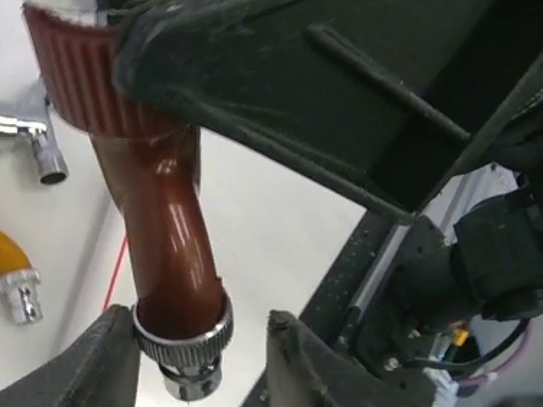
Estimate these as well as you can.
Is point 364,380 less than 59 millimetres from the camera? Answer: no
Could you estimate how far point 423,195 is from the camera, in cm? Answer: about 13.5 centimetres
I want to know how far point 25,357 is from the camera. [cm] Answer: about 29.3 centimetres
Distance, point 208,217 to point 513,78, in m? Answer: about 0.314 metres
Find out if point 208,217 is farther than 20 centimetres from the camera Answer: yes
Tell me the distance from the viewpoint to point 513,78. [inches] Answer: about 5.1 inches
